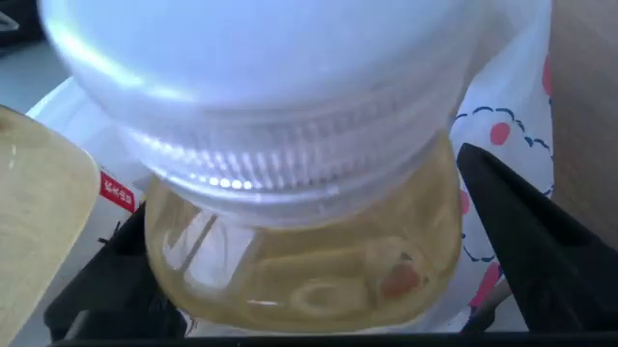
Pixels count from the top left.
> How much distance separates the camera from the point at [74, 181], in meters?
0.077 m
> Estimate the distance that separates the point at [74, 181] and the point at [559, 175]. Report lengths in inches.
10.0 in
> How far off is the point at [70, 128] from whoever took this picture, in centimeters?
17.6 cm
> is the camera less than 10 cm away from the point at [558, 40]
no
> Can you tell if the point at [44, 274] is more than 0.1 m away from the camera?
no
